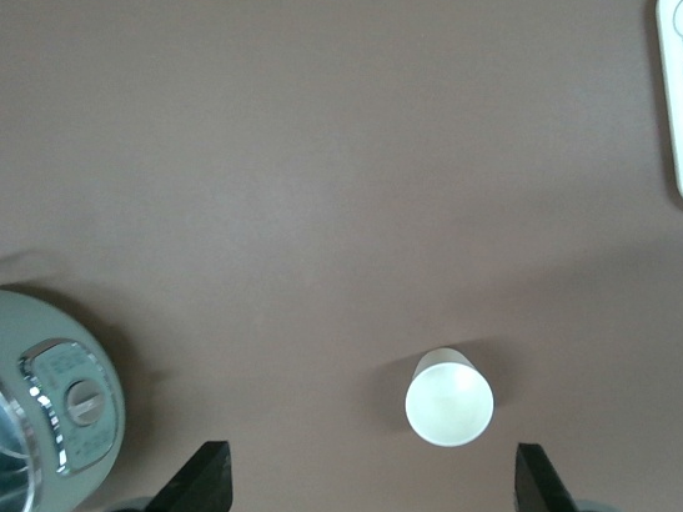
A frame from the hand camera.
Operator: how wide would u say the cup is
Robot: 77 mm
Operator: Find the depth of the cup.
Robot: 423 mm
